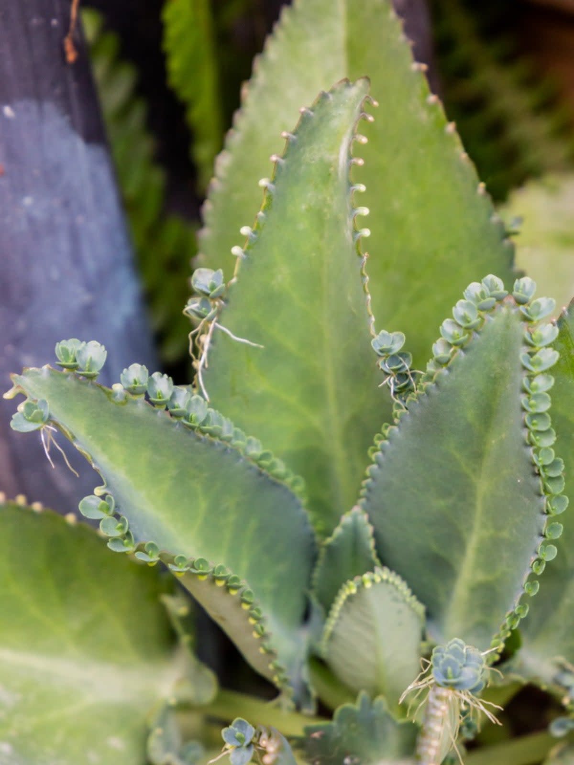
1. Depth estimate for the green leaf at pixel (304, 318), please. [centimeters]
28.9 cm
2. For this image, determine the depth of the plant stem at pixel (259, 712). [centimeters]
31.2 cm
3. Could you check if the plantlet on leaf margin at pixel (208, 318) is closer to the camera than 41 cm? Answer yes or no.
yes
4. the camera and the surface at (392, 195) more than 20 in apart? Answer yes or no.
no
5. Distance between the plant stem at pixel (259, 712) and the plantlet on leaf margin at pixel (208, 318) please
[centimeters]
10.3 cm
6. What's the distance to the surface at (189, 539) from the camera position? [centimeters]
27.1 cm
